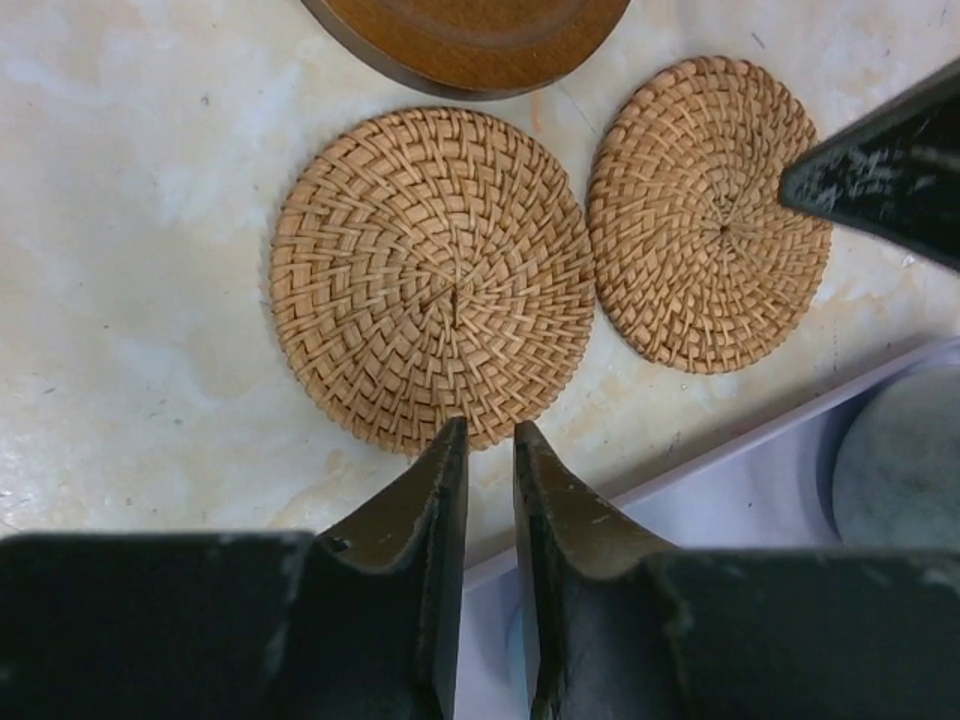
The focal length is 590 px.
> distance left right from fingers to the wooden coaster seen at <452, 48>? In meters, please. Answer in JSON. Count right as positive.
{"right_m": -0.011}
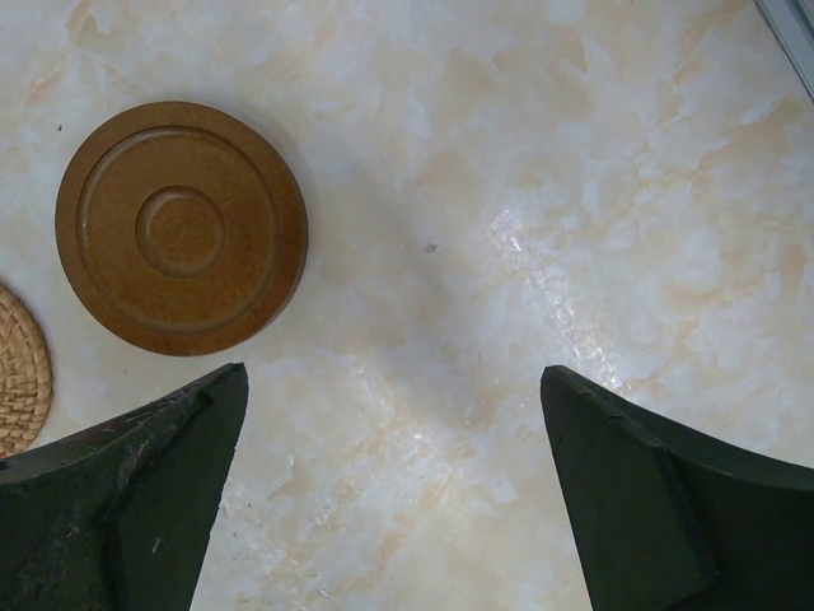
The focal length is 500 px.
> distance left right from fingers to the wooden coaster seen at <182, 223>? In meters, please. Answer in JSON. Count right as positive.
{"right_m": -0.094}
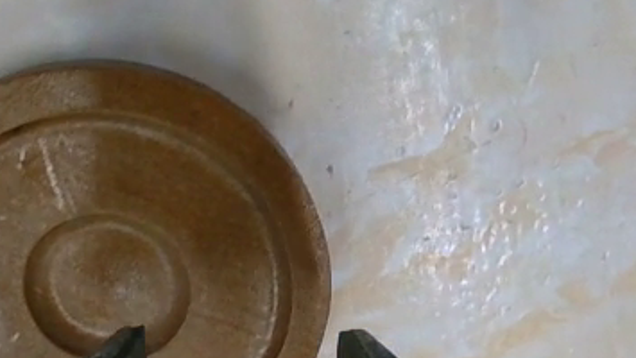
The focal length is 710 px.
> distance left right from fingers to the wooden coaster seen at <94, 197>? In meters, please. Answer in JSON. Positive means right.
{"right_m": -0.034}
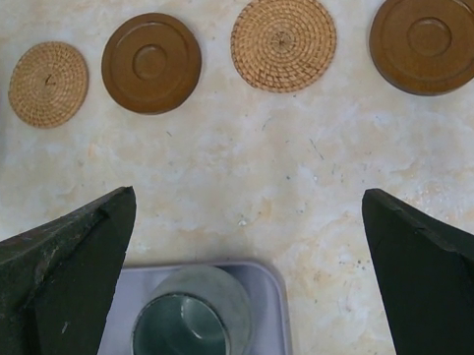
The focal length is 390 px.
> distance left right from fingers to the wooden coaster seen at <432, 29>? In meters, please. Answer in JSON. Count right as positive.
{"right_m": 0.169}
